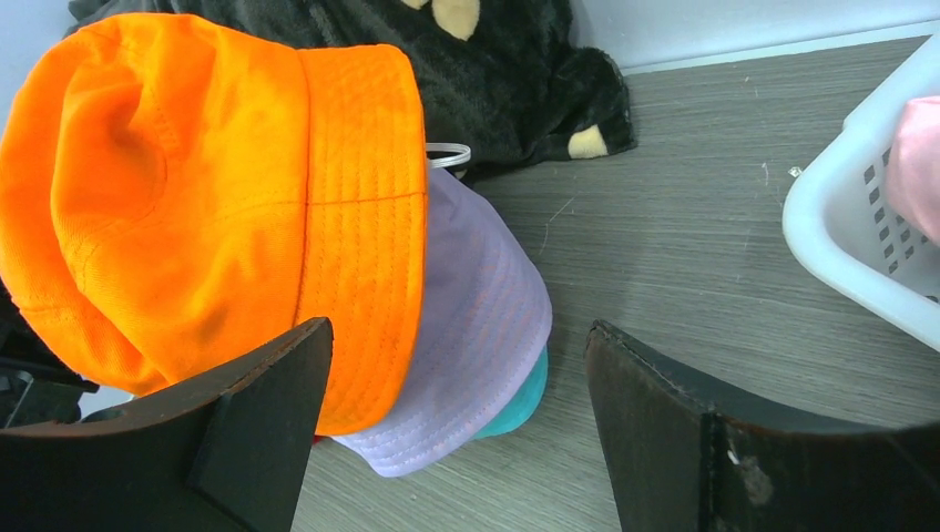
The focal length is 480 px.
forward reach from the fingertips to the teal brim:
3.1 cm
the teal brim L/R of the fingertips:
right
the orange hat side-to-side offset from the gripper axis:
10.5 cm to the left
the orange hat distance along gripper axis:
8.7 cm
